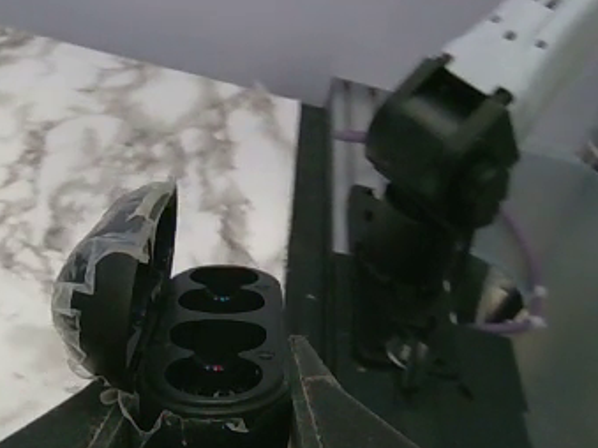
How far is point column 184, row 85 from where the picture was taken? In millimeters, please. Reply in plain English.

I'd say 668 mm.

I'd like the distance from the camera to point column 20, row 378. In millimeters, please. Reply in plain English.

It's roughly 352 mm from the lens.

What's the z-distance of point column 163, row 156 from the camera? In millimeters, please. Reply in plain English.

Roughly 560 mm from the viewpoint.

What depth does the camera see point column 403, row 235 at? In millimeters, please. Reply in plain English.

Close to 467 mm.

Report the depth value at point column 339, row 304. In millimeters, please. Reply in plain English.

I'd say 471 mm.

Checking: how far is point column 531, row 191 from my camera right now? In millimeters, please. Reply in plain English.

Approximately 679 mm.

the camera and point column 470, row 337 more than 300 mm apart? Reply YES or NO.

YES.

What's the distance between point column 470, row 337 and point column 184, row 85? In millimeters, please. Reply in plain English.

Somewhere around 365 mm.

